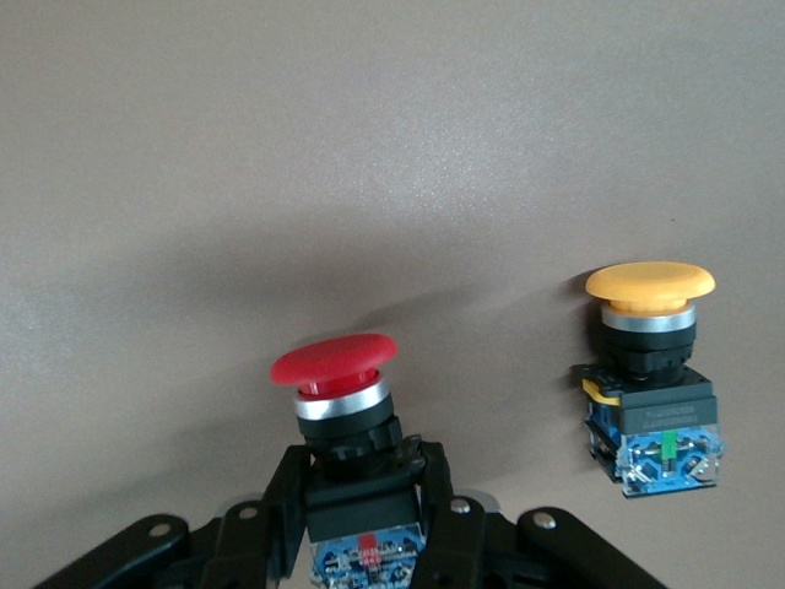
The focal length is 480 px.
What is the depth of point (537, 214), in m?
0.174
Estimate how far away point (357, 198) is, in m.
0.171
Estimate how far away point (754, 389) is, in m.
0.188
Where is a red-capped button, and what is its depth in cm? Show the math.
Position in the image: (331, 368)
Endpoints: (276, 382), (395, 352)
Apparent size = √((395 − 276)² + (382 − 352)²) = 123 px
Physical size ≈ 3.6 cm
Distance from the camera = focal length × physical size / apparent size = 480 × 3.6 / 123 = 14.0 cm
